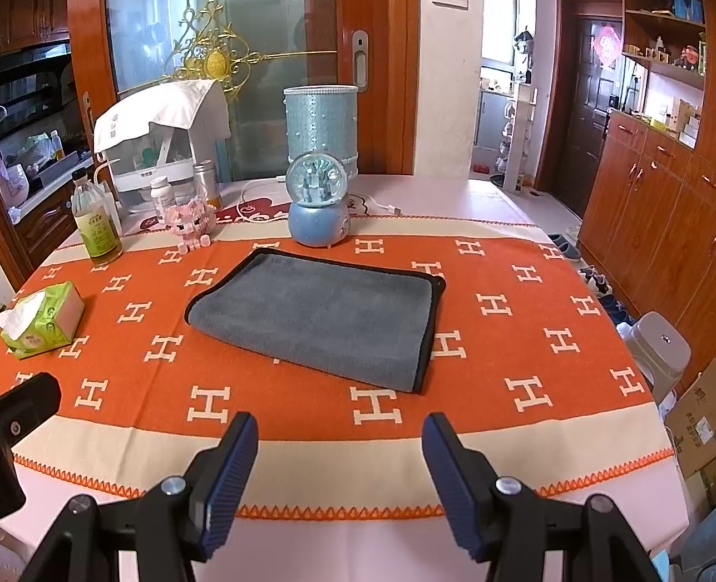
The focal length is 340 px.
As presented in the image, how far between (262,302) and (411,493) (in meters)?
0.292

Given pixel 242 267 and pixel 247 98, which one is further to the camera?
pixel 247 98

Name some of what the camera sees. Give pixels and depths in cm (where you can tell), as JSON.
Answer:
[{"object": "bench", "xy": [659, 347]}, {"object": "blue snow globe", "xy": [317, 205], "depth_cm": 51.1}, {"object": "grey towel", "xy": [315, 316], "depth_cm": 40.8}]

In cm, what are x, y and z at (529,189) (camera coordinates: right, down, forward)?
(171.7, -105.2, 300.3)

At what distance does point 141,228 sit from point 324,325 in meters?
0.542

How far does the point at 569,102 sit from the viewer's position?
240.1 cm

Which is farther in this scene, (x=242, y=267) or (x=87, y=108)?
(x=87, y=108)

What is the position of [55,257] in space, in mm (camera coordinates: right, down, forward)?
(-723, -107, 579)

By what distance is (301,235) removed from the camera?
539mm

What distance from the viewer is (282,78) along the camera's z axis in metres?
0.719

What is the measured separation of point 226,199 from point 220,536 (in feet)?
2.557

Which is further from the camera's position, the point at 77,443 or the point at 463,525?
the point at 77,443

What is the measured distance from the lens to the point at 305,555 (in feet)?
0.679

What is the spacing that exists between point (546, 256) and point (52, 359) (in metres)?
0.844

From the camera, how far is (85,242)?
49.3cm

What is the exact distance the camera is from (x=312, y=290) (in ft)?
1.472

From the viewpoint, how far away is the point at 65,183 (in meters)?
1.249

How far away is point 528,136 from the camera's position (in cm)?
263.7
